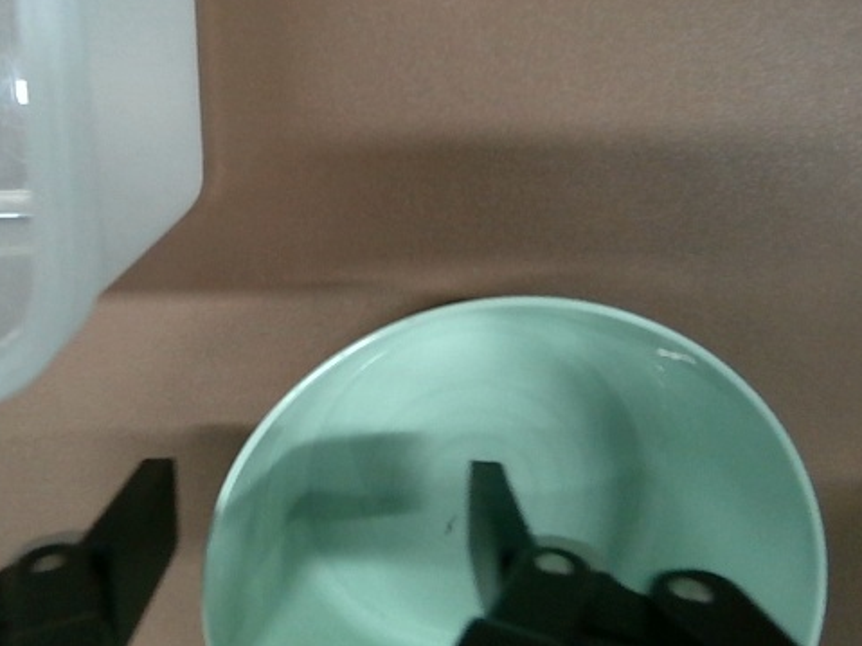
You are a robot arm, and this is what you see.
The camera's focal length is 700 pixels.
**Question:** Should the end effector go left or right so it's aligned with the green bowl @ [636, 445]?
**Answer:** Right

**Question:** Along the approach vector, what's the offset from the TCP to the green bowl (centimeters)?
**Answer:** About 0.9 centimetres

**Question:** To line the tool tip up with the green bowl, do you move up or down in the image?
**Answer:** Up

